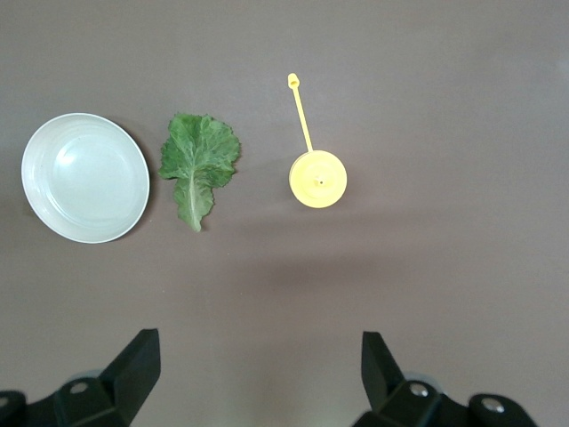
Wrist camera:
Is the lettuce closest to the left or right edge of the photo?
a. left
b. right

a. left

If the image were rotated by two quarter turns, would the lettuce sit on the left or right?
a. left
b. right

b. right

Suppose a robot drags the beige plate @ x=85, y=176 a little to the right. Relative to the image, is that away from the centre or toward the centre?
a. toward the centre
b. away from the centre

a. toward the centre

